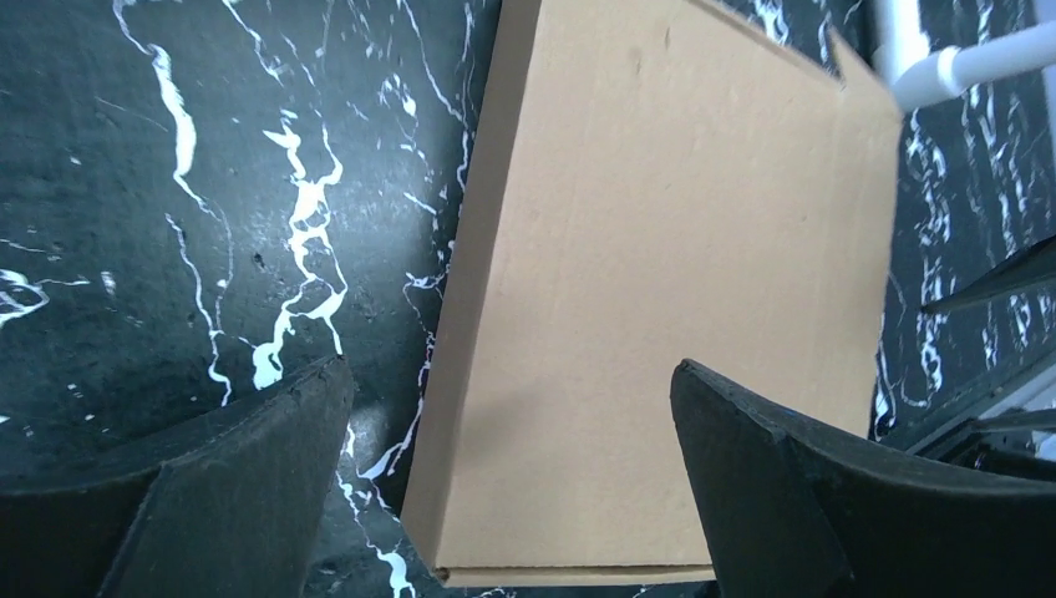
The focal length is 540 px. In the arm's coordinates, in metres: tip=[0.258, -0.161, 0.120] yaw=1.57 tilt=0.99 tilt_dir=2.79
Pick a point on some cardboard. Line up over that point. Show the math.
Cardboard: at (680, 206)
Going straight down, the gripper lands at: (403, 348)
Gap right in the image ~ 0.105 m
Gap up in the image ~ 0.063 m
Image right, in the arm's axes = (cos(yaw), sin(yaw)) = (cos(1.57), sin(1.57)) = (0.001, 1.000)
Image up, in the arm's axes = (-sin(yaw), cos(yaw)) = (-1.000, 0.001)
Move = gap right * image right + gap up * image up = 0.105 * (0.001, 1.000) + 0.063 * (-1.000, 0.001) = (-0.063, 0.105) m
Target = tip + move = (0.258, -0.161) + (-0.063, 0.105) = (0.195, -0.056) m
Distance to move = sqrt((-0.063)**2 + 0.105**2) = 0.122 m
Already lined up (within 0.02 m)? 0.122 >= 0.02, so no
